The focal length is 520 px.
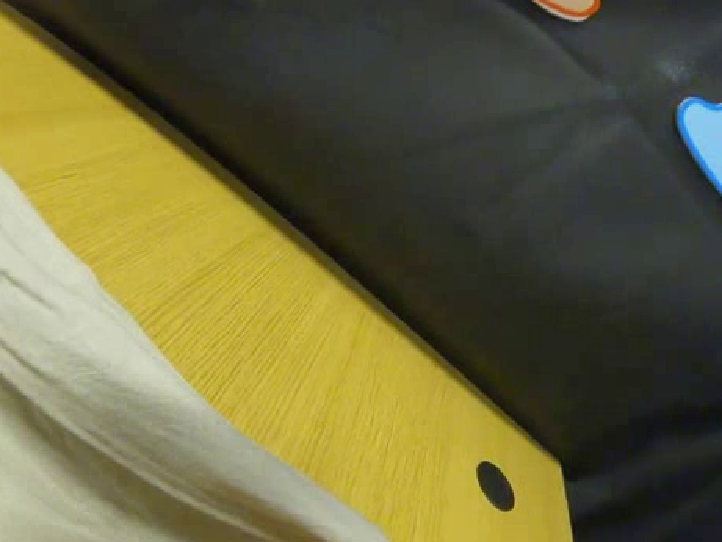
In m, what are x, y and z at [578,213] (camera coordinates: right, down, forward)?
(0.181, -0.060, 0.391)

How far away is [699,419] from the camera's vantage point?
495 millimetres

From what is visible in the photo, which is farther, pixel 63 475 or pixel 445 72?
pixel 445 72

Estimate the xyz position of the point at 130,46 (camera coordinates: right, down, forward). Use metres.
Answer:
(-0.226, -0.264, 0.416)

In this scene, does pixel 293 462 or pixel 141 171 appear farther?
pixel 141 171

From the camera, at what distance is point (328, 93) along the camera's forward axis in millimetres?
386

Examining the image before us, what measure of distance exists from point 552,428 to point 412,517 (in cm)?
29.9

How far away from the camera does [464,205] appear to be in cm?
40.8

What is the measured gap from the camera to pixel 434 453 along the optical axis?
36.4cm

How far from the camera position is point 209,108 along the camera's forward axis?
43.1 centimetres

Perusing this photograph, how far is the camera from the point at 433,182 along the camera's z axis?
1.324 feet

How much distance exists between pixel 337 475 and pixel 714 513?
2.071ft

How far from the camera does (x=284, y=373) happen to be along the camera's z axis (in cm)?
31.6

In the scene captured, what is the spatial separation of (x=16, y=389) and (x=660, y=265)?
47.2 cm

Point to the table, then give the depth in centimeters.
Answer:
(252, 307), 34.8 centimeters

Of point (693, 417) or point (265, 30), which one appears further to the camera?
point (693, 417)

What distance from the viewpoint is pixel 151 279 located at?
295 millimetres

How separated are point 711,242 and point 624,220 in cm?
9.6
